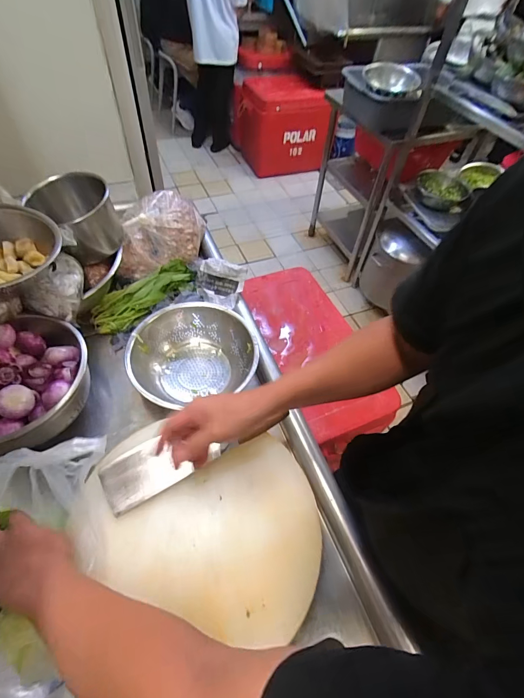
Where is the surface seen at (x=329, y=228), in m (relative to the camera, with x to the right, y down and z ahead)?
(0.432, -0.772, 2.210)

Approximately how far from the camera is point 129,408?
0.687 m

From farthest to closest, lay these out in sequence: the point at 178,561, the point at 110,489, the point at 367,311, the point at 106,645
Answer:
1. the point at 367,311
2. the point at 110,489
3. the point at 178,561
4. the point at 106,645

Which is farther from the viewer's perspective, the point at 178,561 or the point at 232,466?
the point at 232,466

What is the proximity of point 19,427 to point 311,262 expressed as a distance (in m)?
1.950

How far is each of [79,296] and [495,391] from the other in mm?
672

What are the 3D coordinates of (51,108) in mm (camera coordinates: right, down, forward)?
(-600, -684, 986)

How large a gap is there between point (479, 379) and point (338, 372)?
0.205m

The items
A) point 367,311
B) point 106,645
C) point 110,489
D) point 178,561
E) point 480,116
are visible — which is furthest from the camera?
point 367,311

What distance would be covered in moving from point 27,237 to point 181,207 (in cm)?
36.3

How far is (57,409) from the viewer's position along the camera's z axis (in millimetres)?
533

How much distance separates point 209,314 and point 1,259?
0.392m

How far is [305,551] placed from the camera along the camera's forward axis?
19.57 inches

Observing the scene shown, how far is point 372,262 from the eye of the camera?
1714mm

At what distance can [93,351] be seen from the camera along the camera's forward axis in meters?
0.750

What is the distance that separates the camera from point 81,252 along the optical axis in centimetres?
72.5

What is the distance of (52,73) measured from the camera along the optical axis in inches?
34.83

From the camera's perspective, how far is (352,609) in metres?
0.513

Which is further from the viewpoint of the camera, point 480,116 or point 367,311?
point 367,311

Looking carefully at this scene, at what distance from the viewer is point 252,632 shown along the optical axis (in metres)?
0.420

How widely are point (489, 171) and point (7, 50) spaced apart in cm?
182.7

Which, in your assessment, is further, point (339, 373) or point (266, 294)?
point (266, 294)

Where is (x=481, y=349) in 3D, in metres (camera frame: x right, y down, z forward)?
(0.166, 0.000, 0.259)
